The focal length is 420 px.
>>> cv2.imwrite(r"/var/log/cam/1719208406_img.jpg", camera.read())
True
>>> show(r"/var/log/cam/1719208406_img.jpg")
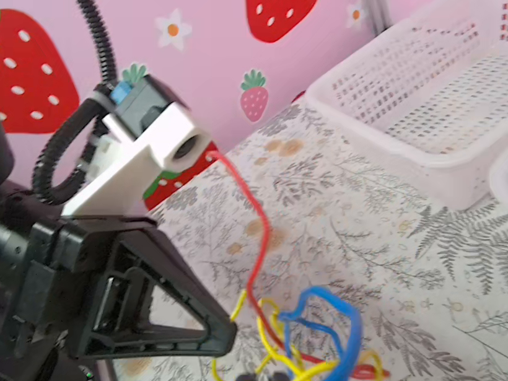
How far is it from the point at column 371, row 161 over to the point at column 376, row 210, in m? Looks like 0.083 metres.
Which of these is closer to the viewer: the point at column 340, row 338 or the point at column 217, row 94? That would be the point at column 340, row 338.
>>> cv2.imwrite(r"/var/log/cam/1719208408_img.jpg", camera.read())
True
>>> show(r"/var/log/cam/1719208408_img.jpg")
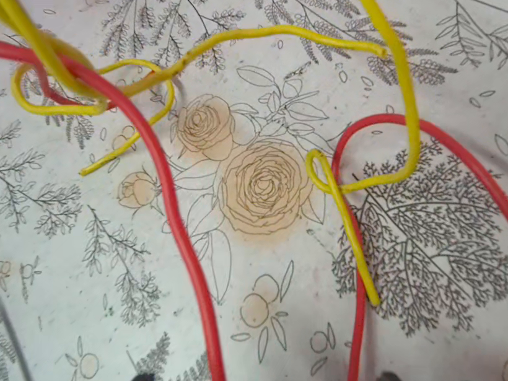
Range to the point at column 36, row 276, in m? Maybe 0.183 metres.
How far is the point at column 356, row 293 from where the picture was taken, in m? It's about 0.140 metres away.
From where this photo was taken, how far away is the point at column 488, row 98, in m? It's roughly 0.148 metres from the lens.
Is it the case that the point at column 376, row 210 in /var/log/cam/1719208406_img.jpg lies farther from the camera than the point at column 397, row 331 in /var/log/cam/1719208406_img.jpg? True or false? True
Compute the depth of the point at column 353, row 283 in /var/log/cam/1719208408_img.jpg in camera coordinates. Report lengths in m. I'd say 0.142 metres.
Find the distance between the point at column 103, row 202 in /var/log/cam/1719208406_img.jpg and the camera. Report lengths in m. Somewhere near 0.236 metres.
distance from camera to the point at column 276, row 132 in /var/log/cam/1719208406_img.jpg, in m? The camera is 0.724 metres from the point at column 276, row 132 in /var/log/cam/1719208406_img.jpg.
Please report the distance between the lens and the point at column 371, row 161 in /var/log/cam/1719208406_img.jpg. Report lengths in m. Roughly 0.554 metres from the viewpoint.
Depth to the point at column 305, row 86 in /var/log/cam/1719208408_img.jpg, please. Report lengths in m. 0.174 metres, roughly.
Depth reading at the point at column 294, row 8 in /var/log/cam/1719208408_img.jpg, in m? 0.190 metres or so.
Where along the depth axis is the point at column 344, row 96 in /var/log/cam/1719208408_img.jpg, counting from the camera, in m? The depth is 0.166 metres.
